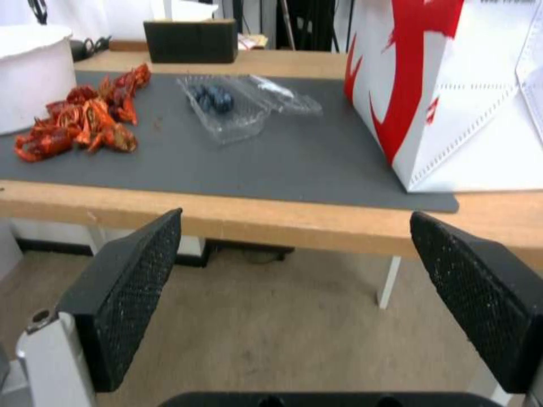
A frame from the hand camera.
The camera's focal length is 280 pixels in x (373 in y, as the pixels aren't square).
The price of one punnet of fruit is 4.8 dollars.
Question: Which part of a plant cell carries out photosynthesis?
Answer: The chloroplast

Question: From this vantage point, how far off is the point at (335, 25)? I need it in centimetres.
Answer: approx. 250.3 cm

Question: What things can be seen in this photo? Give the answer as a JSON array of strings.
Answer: ["wooden table", "dark grey mat", "pile of red crayfish", "clear plastic container with dark blue round items", "white tub", "white box with red markings", "black box", "gripper fingers"]

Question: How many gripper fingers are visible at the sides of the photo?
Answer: Two gripper fingers are visible.

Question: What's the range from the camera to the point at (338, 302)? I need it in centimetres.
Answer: approx. 118.0 cm

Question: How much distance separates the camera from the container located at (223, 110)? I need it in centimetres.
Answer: approx. 49.3 cm

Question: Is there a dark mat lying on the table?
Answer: Yes, a dark grey mat lies on the wooden table.

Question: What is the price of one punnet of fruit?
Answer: 4.8 dollars

